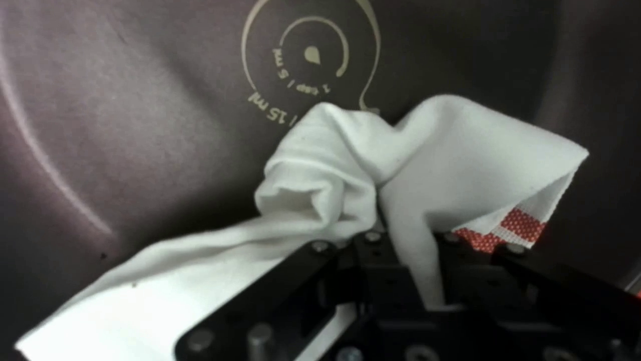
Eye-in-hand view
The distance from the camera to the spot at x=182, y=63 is 14.9 cm.
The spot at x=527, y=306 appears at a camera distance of 9.0 cm.
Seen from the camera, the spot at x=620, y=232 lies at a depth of 15.4 cm.
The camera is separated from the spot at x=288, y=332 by 9.7 cm.
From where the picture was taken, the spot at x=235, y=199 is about 17.1 cm away.
